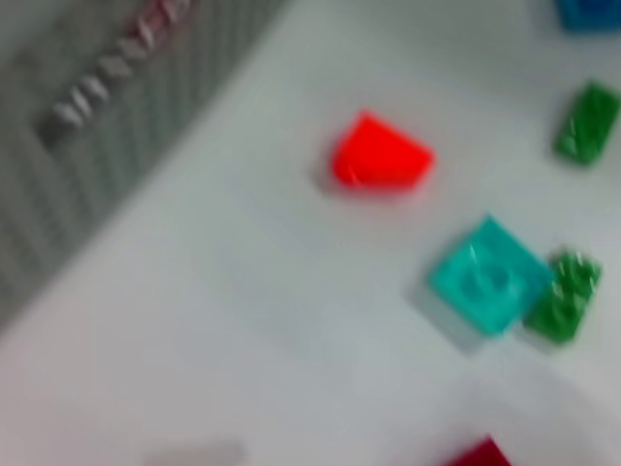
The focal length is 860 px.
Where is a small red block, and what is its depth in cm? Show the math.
Location: (376, 156)
Edges: (343, 140), (414, 183)
Apparent size = √((414 − 343)² + (183 − 140)²) = 83 px
True size ≈ 3.0 cm
Depth = focal length × true size ÷ apparent size = 860 × 3.0 ÷ 83 = 31.1 cm
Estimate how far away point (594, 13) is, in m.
0.342
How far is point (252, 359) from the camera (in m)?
0.284
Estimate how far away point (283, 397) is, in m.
0.281
